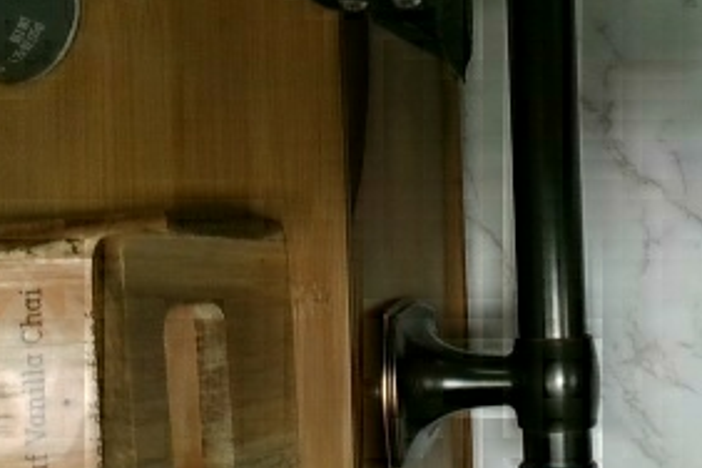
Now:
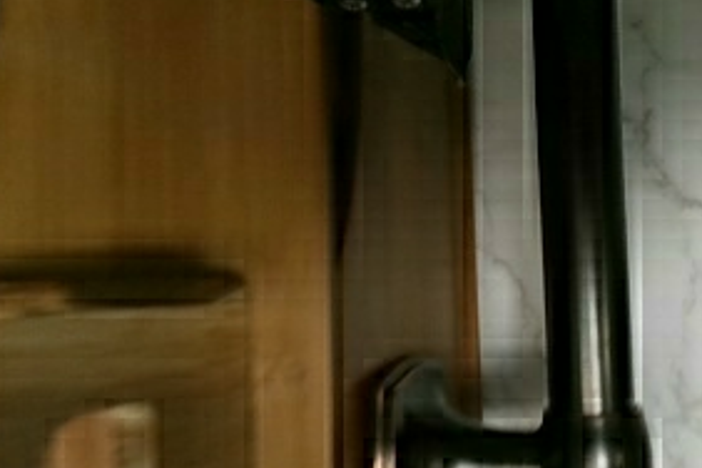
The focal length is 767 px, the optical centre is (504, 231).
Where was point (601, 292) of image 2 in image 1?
[559, 242]
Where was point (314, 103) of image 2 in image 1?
[336, 90]
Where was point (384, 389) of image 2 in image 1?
[388, 317]
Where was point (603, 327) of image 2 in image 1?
[562, 270]
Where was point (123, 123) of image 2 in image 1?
[185, 104]
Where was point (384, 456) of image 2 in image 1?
[387, 369]
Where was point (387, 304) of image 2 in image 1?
[389, 253]
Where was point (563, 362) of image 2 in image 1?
[530, 299]
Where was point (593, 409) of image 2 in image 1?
[553, 334]
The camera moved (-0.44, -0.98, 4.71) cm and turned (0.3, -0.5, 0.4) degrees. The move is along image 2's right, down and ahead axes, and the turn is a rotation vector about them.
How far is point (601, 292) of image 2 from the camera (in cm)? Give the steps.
Same point in image 1: (559, 242)
Lens distortion: small
Without the rotation = (559, 242) rotated by (-0.3, 0.5, -0.4) degrees = (566, 246)
Parallax in y = 246 - 292 = -46 px
Pixels from centre = 246 - 231 = 15 px
Depth = (focal length · move down - pixels from centre · move ahead) / parallax = (767 · (-0.98) - 15 · 4.71) / (-46) = (-751.66 - 70.65) / (-46) = -822.31 / (-46) = 17.9 cm
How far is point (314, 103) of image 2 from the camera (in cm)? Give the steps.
Same point in image 1: (336, 90)
Lens distortion: small
Without the rotation = (336, 90) rotated by (-0.3, 0.5, -0.4) degrees = (342, 96)
Parallax in x = 342 - 314 = 28 px
Pixels from centre = 342 - 504 = -162 px
Depth = (focal length · move right - pixels from centre · move ahead) / parallax = (767 · (-0.44) - (-162) · 4.71) / 28 = (-337.48 - (-763.02)) / 28 = 425.54 / 28 = 15.2 cm
